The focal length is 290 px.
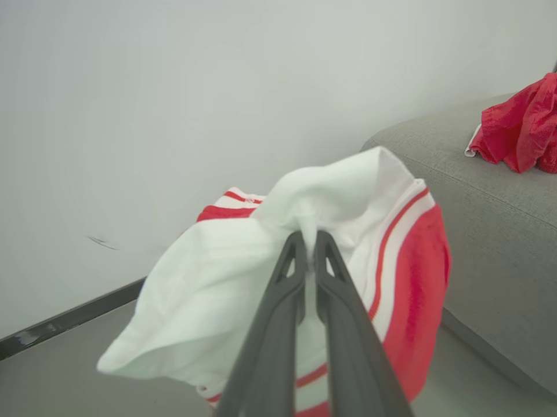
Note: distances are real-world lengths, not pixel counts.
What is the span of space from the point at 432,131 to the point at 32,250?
0.75m

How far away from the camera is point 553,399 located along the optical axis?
0.35 m

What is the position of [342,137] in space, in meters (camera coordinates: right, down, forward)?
(0.181, -0.200, 0.779)

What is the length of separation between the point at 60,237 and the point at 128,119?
0.25m

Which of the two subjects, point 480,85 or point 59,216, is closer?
point 59,216

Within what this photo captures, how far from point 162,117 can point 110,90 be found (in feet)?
0.28

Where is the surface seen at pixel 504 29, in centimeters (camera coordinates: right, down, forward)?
(83.1, -66.6, 90.3)

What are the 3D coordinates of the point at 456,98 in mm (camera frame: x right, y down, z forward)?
(668, -414, 969)

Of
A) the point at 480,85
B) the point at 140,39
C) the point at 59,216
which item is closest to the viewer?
the point at 140,39

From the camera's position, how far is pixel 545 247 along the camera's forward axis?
31.0cm

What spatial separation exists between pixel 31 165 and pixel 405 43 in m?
0.85

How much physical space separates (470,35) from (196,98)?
0.90 m

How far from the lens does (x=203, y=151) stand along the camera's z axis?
1.972 feet

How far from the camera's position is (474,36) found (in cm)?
84.0

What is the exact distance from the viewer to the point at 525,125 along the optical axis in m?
0.32

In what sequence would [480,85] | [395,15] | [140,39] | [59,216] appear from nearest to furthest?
1. [140,39]
2. [59,216]
3. [395,15]
4. [480,85]

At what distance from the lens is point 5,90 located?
408 mm

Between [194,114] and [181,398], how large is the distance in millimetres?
510

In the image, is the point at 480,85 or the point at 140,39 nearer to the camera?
the point at 140,39

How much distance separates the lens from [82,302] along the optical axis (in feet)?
2.09

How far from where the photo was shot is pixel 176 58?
0.49 meters

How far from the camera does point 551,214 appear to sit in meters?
0.31

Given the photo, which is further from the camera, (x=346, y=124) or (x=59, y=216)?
(x=346, y=124)
